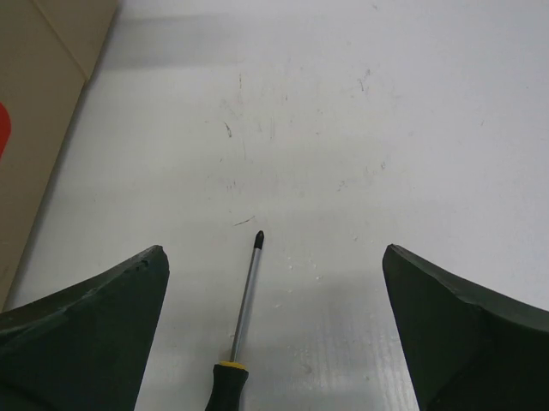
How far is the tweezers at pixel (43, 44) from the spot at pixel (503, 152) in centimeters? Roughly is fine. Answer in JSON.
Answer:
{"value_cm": null}
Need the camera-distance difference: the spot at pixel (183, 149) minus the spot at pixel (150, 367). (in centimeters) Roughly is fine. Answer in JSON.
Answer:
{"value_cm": 5}
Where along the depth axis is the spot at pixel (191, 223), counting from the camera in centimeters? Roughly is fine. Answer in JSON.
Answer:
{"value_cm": 23}
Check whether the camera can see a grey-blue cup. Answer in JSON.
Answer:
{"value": false}
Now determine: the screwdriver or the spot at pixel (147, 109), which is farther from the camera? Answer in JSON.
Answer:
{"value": "spot at pixel (147, 109)"}
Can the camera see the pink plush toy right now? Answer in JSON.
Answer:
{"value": false}
